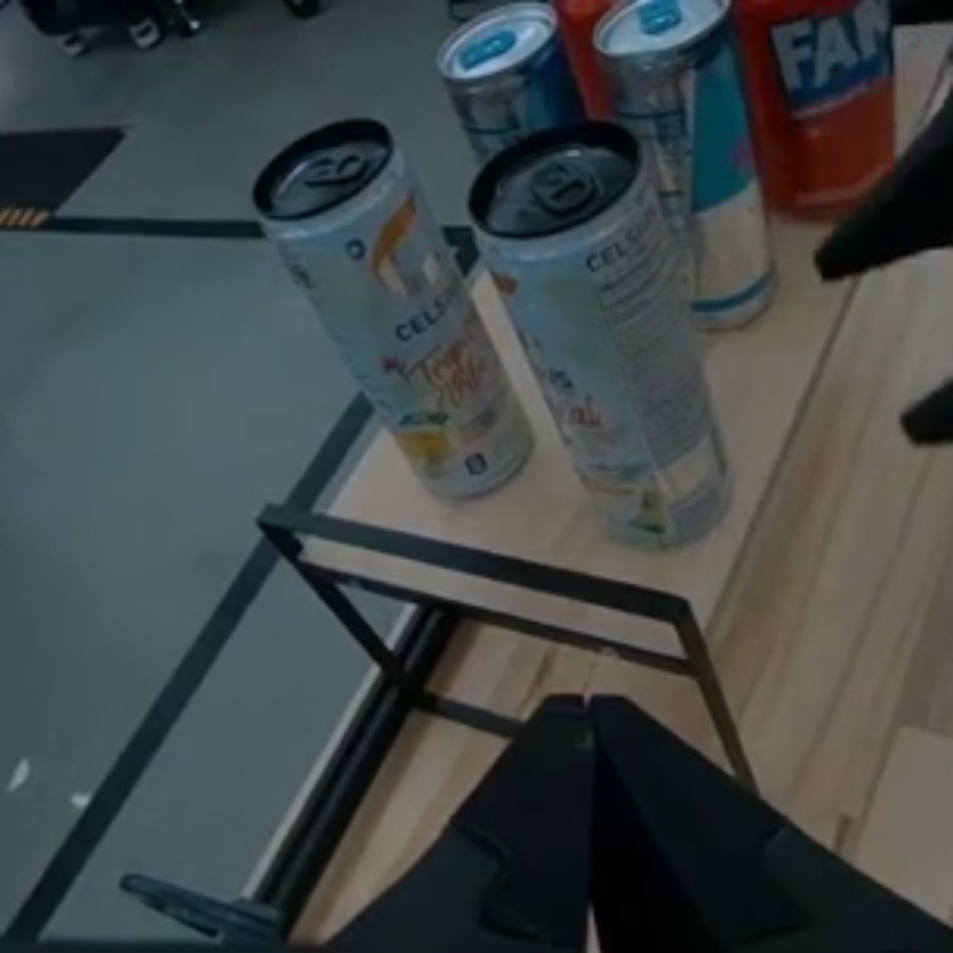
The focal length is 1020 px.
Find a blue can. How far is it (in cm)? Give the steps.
Pixel: (504, 64)
Endpoints: (454, 100), (563, 53)
Apparent span = sqrt((563 - 454)^2 + (100 - 53)^2) = 119 px
Actual span ≈ 4.7 cm
Distance from the camera = focal length * actual span / apparent span = 1020 * 4.7 / 119 = 40.3 cm
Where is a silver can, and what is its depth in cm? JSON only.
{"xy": [351, 229], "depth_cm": 34.0}
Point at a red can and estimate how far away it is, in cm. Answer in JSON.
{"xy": [810, 145], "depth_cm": 44.7}
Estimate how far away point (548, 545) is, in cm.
42.1
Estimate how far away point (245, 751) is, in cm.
166.5
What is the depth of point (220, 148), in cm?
298.2
